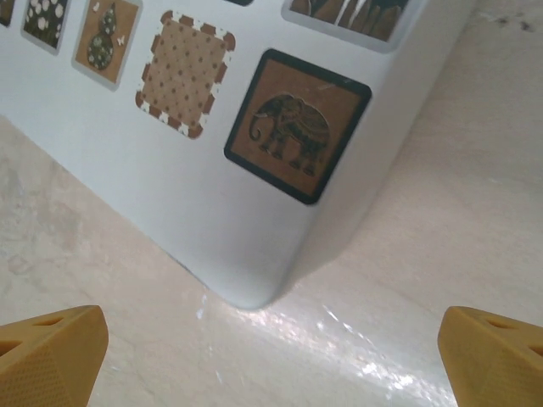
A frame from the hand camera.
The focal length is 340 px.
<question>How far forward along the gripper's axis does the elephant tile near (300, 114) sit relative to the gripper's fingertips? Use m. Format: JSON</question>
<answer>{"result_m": 0.036}</answer>
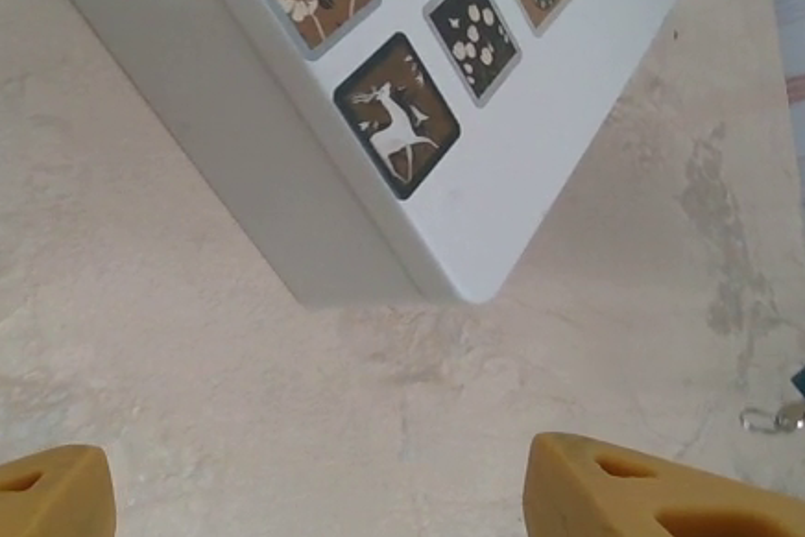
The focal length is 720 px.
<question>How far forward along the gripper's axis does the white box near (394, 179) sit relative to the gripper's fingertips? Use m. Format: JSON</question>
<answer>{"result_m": 0.123}</answer>
